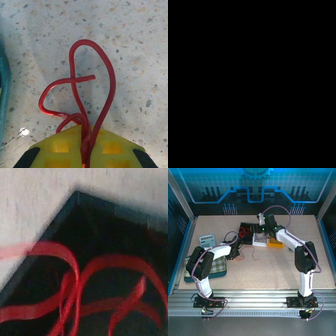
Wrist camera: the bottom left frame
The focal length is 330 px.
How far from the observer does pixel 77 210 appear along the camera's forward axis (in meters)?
0.253

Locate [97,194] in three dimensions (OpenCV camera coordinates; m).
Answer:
(0.009, -0.040, 0.245)

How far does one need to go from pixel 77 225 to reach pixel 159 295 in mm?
86

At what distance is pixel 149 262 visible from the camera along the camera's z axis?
0.270 m

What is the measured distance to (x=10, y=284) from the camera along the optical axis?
232 millimetres

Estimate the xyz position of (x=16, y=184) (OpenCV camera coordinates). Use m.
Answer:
(-0.083, -0.082, 0.408)

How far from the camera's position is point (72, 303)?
0.245 m

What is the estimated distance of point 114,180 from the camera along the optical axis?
1.167ft

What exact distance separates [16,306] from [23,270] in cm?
2.8

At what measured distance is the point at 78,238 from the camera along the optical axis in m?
0.266

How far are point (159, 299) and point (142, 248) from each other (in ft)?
0.151

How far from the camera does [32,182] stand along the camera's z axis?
400 mm

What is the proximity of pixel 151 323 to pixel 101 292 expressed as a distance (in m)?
0.052

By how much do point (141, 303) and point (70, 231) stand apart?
0.082 meters

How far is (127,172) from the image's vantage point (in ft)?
1.164

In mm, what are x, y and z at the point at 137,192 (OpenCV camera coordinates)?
(51, -57, 337)

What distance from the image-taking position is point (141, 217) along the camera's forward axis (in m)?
0.225
